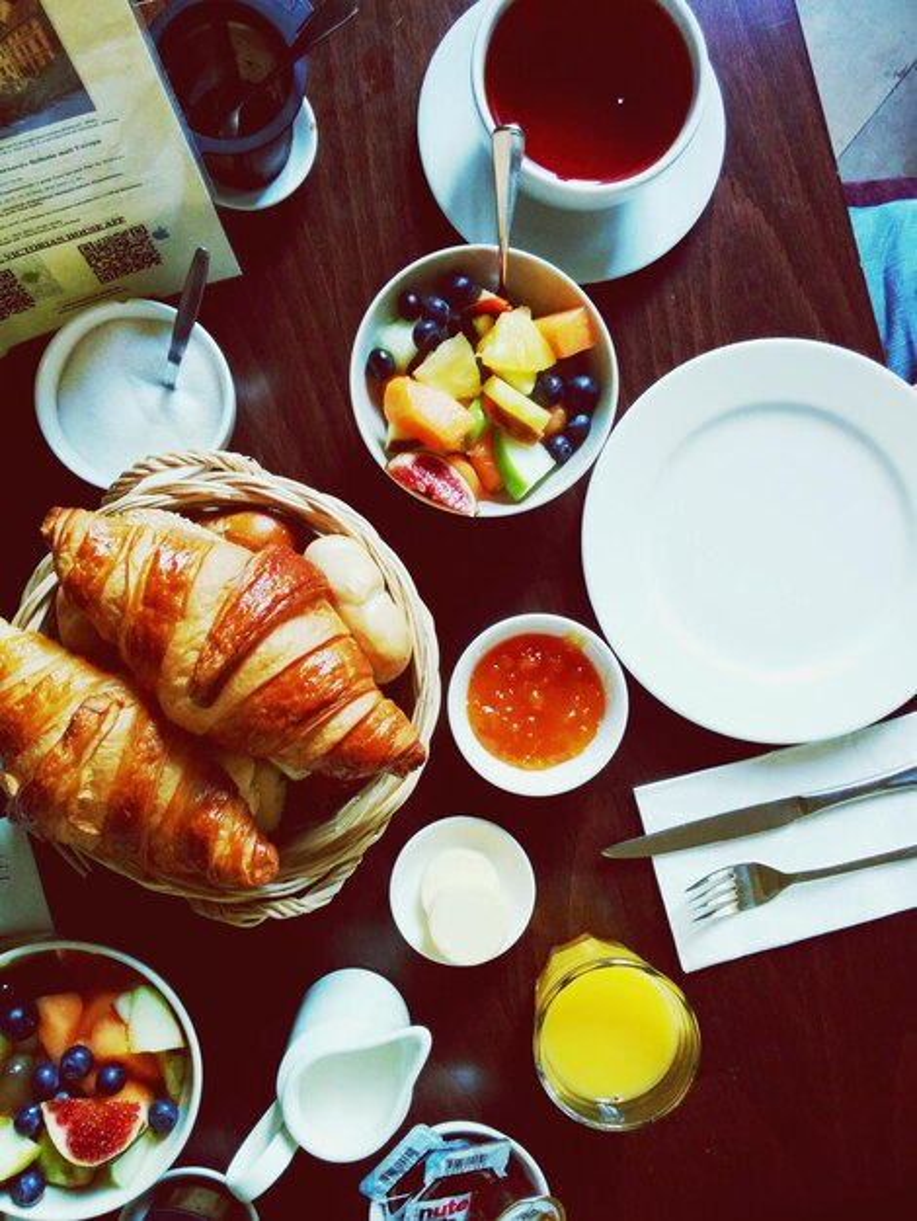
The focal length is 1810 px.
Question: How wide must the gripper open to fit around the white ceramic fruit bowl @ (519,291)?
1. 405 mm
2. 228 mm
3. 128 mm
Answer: 3.

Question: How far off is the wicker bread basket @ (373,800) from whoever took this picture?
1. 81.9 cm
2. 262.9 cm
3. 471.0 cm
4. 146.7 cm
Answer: 1.

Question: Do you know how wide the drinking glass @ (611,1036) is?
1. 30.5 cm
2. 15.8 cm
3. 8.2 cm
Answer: 3.

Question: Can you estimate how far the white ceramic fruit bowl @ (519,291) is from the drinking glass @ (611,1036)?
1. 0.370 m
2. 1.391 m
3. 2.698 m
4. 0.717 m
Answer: 1.

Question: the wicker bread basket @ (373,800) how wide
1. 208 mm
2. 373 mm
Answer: 1.

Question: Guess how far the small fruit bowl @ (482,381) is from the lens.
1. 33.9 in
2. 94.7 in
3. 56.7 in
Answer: 1.

